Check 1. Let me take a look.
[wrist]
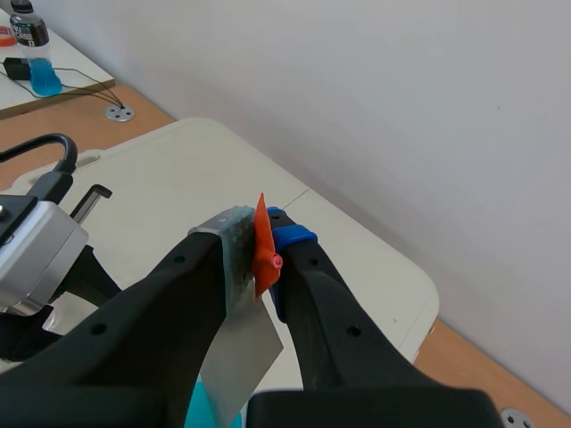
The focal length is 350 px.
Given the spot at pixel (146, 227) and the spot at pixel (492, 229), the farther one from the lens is the spot at pixel (492, 229).
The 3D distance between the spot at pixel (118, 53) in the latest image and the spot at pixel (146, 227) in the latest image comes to 29.7 in.
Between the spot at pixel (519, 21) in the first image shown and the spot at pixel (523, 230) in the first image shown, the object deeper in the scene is the spot at pixel (523, 230) in the first image shown.
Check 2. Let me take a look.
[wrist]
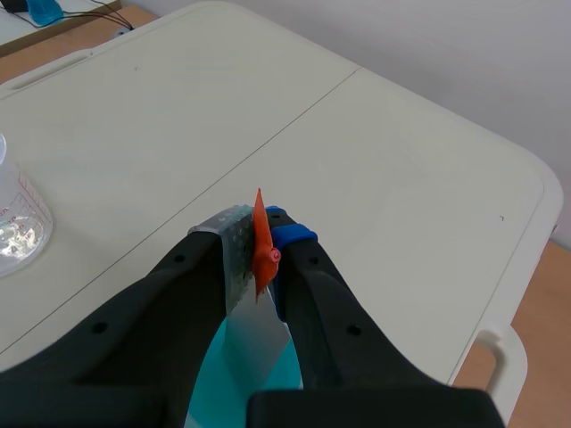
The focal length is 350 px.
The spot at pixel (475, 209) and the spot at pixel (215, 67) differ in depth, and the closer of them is the spot at pixel (475, 209).
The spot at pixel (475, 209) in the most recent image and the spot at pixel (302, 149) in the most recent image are 7.1 in apart.
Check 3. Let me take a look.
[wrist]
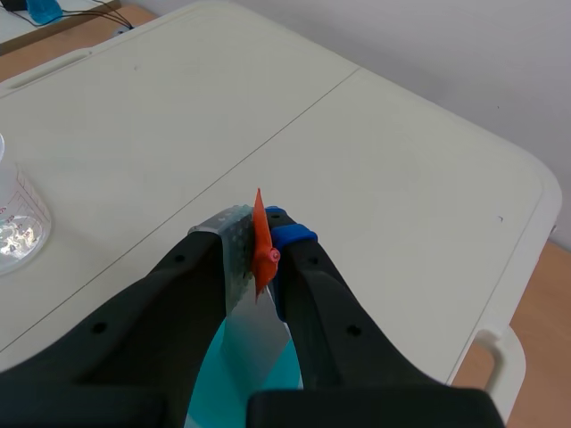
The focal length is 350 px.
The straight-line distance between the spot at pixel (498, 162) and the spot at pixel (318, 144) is 7.7 in.
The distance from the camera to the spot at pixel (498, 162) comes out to 14.7 in.
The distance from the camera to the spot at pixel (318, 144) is 14.6 in.
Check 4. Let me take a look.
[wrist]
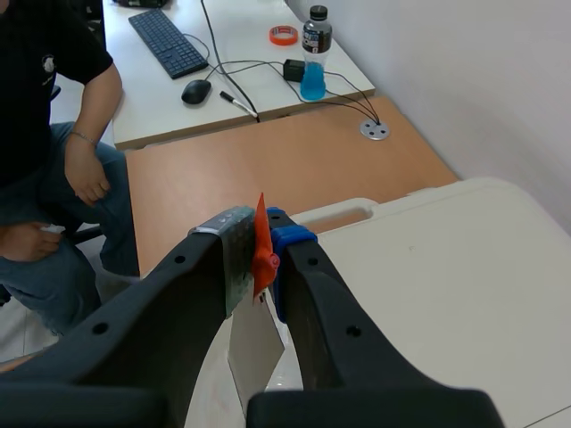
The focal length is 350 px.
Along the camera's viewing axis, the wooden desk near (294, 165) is 31.5 in out.
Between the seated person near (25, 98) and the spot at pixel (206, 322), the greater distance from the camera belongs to the seated person near (25, 98).
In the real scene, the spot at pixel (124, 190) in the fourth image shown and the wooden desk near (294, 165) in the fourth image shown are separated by 21.2 in, point to point.
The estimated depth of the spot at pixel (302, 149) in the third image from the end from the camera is 14.4 in.
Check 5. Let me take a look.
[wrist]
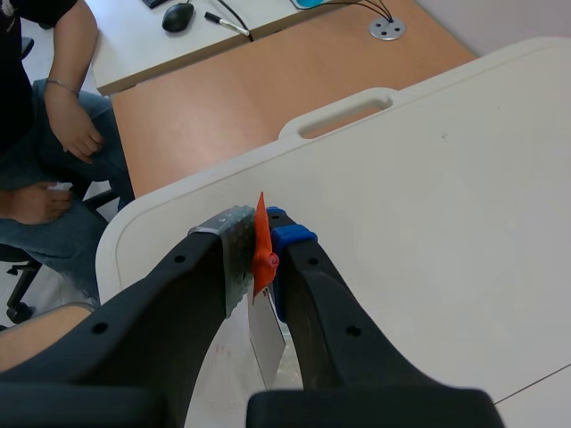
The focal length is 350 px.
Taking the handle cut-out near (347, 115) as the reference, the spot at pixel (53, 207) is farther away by 18.5 in.
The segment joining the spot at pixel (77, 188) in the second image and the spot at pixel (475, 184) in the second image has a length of 15.2 in.
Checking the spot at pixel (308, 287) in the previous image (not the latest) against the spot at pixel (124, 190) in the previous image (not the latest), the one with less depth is the spot at pixel (308, 287) in the previous image (not the latest).
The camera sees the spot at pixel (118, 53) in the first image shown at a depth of 38.9 in.
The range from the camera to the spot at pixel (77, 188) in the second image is 12.6 in.
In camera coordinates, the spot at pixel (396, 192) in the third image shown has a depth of 13.5 in.
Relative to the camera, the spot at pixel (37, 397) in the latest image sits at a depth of 1.7 in.
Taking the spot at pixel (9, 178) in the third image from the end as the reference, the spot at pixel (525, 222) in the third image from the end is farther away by 4.1 in.
